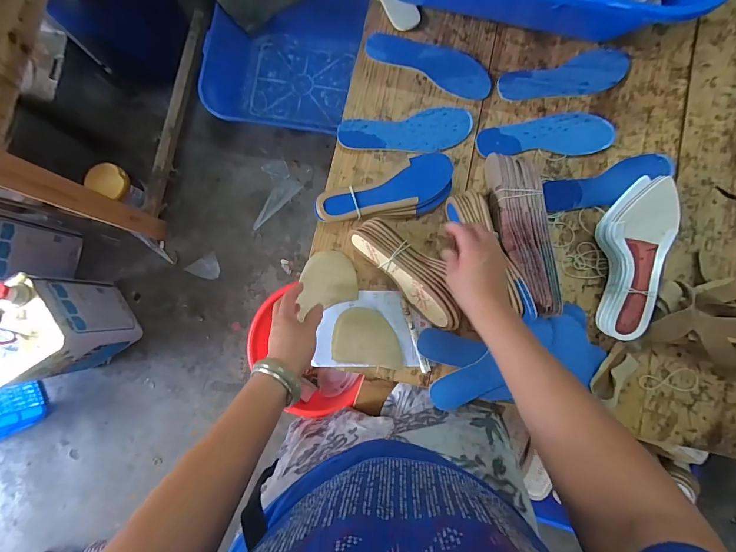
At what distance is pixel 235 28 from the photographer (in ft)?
4.393

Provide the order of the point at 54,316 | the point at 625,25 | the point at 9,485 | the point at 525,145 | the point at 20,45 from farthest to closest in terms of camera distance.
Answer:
the point at 9,485 → the point at 54,316 → the point at 20,45 → the point at 525,145 → the point at 625,25

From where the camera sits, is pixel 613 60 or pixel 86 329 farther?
pixel 86 329

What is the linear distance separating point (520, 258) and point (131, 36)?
1.616 meters

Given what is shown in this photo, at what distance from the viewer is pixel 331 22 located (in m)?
1.330

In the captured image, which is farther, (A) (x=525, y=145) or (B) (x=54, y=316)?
(B) (x=54, y=316)

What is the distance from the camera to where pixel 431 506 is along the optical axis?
0.271 meters

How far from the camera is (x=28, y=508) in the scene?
1.280 metres

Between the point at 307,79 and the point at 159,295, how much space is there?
39.17 inches

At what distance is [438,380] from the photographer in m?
0.606

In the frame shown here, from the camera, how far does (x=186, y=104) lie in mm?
1320

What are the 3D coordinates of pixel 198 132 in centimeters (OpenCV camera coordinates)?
(-65.7, -55.5, 140.0)

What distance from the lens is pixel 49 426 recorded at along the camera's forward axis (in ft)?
4.264

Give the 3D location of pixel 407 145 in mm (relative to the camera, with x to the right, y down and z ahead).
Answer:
(69, -230, 638)

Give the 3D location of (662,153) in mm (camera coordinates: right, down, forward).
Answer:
(520, -217, 641)

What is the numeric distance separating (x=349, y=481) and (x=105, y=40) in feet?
5.552

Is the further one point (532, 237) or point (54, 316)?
point (54, 316)

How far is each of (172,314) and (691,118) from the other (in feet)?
5.024

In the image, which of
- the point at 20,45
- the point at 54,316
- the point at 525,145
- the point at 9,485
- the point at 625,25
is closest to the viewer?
the point at 625,25

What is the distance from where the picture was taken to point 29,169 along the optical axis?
0.806 meters

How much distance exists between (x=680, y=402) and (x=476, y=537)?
0.587 metres

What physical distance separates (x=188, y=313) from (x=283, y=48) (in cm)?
108.5

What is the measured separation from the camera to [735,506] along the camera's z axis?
1237 mm
